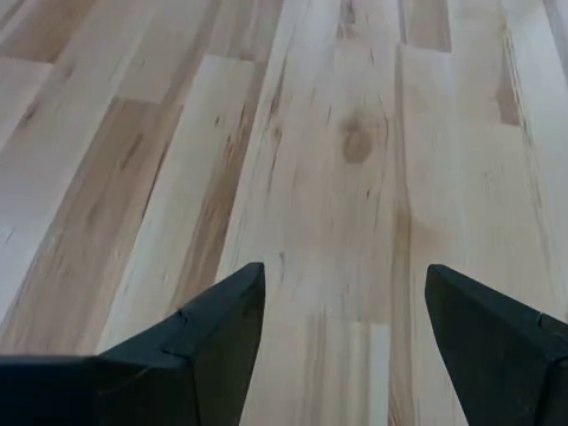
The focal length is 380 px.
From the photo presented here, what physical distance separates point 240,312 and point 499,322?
0.051 m

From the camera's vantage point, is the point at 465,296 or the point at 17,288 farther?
the point at 17,288

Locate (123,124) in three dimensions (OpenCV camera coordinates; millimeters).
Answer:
(-94, -52, 235)

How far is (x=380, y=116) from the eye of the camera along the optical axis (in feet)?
0.804

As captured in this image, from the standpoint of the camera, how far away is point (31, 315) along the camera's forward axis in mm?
183

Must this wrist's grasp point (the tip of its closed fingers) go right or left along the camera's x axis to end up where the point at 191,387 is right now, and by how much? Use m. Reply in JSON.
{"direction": "left", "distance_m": 0.034}

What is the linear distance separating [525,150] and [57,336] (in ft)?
0.922

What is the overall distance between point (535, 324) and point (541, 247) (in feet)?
0.559

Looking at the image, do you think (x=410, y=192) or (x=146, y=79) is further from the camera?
(x=146, y=79)

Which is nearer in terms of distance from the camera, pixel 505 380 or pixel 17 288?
pixel 505 380

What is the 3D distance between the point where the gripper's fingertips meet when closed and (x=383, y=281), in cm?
9.2

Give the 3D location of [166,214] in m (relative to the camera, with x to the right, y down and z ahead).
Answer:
(-0.061, 0.001, 0.208)

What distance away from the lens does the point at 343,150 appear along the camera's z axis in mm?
231

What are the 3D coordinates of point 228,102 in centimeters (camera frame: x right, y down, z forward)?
(-3.4, -7.0, 24.6)

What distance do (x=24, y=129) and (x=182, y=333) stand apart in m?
0.220

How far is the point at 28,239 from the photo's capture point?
0.200 meters

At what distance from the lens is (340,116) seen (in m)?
0.244

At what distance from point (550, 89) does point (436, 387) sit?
0.765 ft

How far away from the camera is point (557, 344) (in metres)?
0.059

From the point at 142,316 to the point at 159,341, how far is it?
0.130m

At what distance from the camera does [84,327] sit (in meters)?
0.181

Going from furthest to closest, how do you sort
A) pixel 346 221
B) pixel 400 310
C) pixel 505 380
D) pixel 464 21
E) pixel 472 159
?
pixel 464 21, pixel 472 159, pixel 346 221, pixel 400 310, pixel 505 380

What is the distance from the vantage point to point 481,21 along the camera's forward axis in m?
0.297

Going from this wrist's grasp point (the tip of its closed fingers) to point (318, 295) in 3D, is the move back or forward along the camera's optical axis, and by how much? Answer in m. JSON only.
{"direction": "forward", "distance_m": 0.081}

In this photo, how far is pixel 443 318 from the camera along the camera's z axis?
0.302 feet

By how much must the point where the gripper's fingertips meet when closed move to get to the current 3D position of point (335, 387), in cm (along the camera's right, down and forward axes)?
(0.3, 5.9, 6.2)

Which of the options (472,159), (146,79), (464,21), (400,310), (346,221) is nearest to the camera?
(400,310)
